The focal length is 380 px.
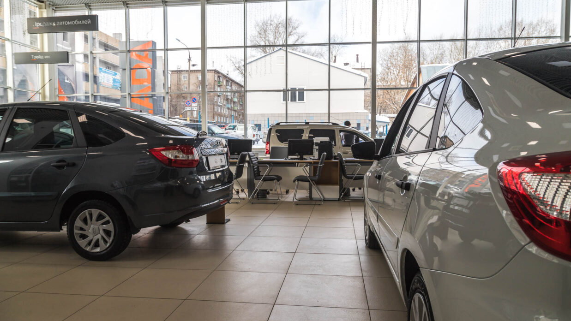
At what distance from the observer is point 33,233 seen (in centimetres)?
451

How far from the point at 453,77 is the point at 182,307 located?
2014mm

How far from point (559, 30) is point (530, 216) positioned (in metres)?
13.8

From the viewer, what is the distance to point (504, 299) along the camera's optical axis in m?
0.79

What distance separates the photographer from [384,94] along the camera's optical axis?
1212 cm

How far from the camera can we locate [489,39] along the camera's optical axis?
1160 centimetres

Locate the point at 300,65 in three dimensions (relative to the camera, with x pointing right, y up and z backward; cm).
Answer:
(48, 309, -1251)

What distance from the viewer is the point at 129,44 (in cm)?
1342

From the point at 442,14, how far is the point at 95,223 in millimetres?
11828

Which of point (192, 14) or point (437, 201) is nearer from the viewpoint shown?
point (437, 201)

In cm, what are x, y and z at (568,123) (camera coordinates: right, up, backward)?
(60, 8, -81)

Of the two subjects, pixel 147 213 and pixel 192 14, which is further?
pixel 192 14

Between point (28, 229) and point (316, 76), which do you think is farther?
point (316, 76)

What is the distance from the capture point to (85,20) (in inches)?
382

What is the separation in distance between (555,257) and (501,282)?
5.5 inches

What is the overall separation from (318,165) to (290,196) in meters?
1.56

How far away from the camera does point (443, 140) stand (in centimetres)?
136

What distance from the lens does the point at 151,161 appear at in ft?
10.5

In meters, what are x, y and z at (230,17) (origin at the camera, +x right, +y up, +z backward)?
(-1.84, 4.77, -12.78)

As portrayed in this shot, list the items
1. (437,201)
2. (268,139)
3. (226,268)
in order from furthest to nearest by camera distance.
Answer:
(268,139)
(226,268)
(437,201)

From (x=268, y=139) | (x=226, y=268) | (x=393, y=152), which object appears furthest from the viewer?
(x=268, y=139)

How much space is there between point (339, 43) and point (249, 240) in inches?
377

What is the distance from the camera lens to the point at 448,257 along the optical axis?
1.02m
